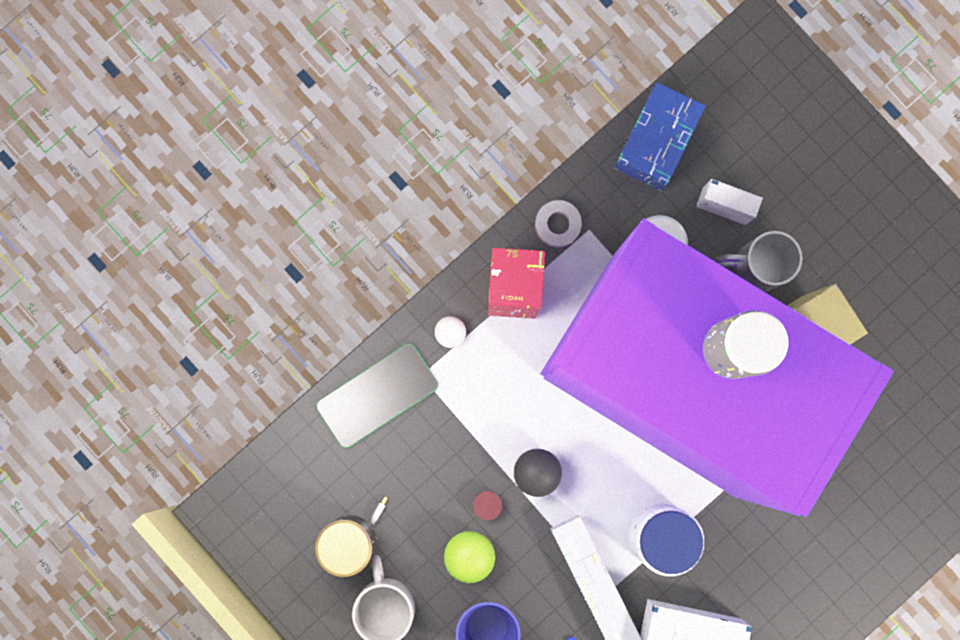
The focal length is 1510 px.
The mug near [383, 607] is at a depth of 208 cm.
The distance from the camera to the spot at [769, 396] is 168 cm.
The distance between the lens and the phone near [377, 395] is 209 cm.
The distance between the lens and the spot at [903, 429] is 210 cm.
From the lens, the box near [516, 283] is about 190 cm away.
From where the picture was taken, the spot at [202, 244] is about 305 cm away.
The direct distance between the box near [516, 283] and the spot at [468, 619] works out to 49 cm.
